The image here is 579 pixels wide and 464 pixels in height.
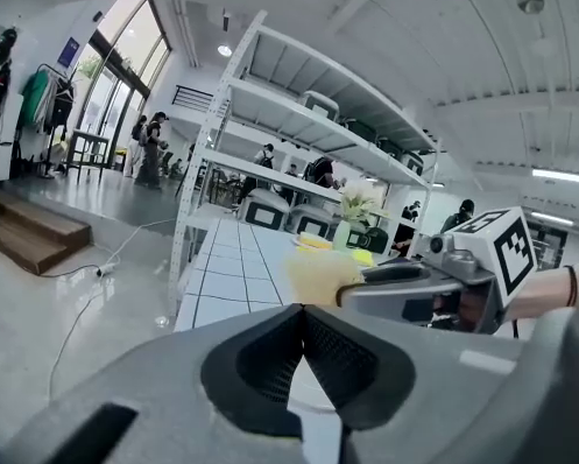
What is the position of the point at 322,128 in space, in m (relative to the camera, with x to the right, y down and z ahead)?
(0.217, -0.707, 1.070)

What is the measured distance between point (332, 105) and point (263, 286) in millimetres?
1284

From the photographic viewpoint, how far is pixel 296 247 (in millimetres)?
567

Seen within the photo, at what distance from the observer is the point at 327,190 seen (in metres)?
1.096

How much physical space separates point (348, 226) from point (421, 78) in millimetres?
2577

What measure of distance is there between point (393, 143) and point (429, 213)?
14.943 ft

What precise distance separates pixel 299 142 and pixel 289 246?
4.239 feet

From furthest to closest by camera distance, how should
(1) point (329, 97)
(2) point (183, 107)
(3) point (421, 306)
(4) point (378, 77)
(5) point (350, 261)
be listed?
(2) point (183, 107) → (4) point (378, 77) → (1) point (329, 97) → (5) point (350, 261) → (3) point (421, 306)

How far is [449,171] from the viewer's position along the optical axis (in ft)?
12.024

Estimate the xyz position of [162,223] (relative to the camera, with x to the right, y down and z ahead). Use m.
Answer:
(-1.307, -0.072, 1.611)

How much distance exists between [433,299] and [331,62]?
136.8cm

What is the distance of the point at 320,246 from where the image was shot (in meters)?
0.585

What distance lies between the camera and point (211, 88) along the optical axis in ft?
16.369

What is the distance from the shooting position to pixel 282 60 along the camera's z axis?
3.062ft

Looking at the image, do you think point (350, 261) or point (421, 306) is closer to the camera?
point (421, 306)

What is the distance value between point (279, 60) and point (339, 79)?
0.469m

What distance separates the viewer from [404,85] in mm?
1581

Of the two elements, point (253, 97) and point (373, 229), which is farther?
point (373, 229)

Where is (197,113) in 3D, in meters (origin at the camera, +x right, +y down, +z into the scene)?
(-3.342, -4.116, 5.103)

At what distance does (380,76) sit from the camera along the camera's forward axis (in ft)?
4.852

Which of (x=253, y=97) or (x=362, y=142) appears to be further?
(x=362, y=142)

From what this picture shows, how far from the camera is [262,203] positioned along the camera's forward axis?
112.9cm

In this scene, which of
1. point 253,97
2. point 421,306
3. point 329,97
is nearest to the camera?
point 421,306
